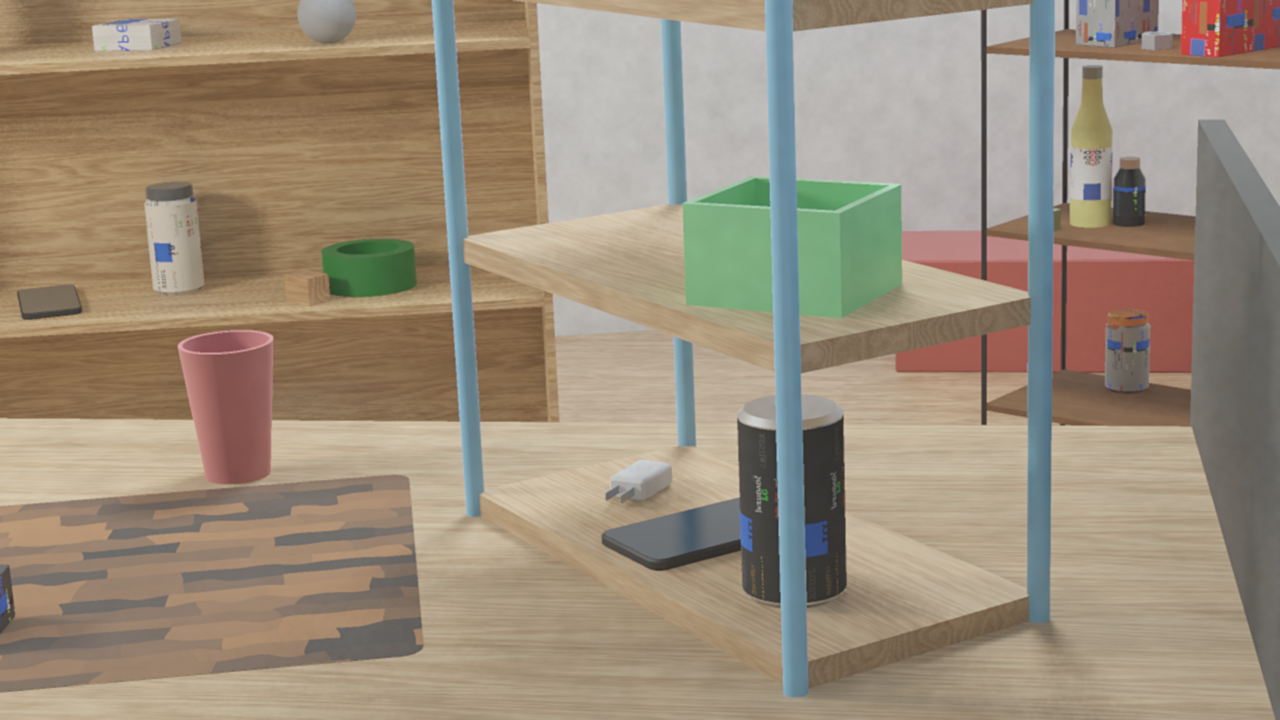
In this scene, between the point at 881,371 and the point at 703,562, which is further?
the point at 881,371

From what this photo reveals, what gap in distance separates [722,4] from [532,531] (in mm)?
465

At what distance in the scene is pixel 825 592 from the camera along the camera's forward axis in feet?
4.34

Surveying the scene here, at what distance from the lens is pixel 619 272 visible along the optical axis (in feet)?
4.57

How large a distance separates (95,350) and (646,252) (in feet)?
4.70

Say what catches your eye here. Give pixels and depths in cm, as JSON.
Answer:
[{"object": "bin", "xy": [829, 245], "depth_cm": 124.1}, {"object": "charger", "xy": [639, 481], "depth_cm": 153.1}]

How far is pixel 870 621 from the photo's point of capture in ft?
4.26

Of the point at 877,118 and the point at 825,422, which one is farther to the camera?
the point at 877,118

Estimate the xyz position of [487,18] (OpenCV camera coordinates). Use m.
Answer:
(-0.188, -0.421, 2.632)

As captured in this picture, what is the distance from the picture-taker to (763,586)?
1.32 m

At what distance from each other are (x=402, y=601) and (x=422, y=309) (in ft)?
3.67

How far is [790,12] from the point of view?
1139 mm

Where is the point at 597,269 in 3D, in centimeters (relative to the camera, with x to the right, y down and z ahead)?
(-2.8, -5.9, 140.4)

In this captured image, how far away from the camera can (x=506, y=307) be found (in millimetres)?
2509

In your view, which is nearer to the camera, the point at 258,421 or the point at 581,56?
the point at 258,421

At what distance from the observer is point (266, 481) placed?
1.68m

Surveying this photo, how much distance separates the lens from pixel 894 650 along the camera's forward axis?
1.28 m

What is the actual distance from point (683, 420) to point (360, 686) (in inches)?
17.76
